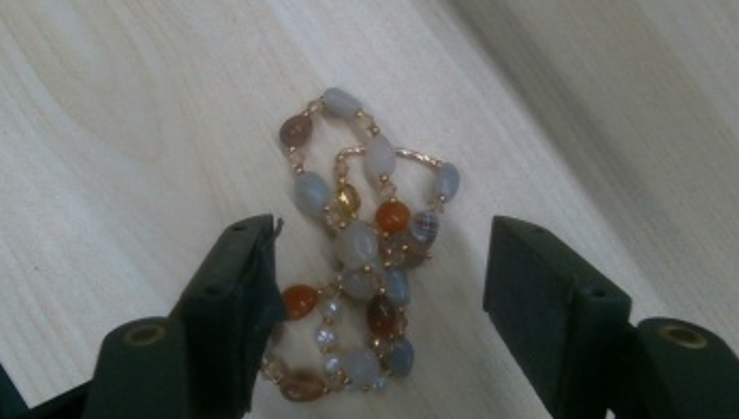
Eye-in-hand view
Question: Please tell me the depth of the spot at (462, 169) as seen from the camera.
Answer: That's 0.121 meters.

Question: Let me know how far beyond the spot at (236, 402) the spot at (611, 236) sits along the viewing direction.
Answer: About 0.053 meters further away.

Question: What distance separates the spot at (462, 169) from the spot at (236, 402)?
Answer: I get 0.079 meters.

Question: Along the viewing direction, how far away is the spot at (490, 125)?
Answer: Close to 0.122 meters.

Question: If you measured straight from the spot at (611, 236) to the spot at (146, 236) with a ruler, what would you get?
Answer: Just about 0.119 meters.

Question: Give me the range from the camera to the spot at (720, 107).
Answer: It's roughly 0.126 meters from the lens.

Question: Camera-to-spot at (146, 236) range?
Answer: Maybe 0.115 meters.

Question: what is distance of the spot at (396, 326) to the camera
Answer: I'd say 0.114 meters.

